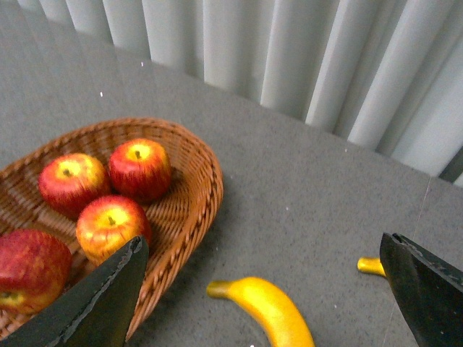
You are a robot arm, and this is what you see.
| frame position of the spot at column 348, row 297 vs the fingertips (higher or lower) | lower |
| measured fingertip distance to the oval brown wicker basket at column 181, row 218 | 265 millimeters |
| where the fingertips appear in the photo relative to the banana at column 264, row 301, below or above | above |
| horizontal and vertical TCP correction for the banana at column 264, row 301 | 22 millimeters to the right and 168 millimeters down |
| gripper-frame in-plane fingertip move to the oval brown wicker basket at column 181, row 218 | 71 millimeters to the left and 152 millimeters down |
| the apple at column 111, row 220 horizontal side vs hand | left |
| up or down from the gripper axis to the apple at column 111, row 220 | down |
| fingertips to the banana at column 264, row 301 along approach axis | 100 millimeters |
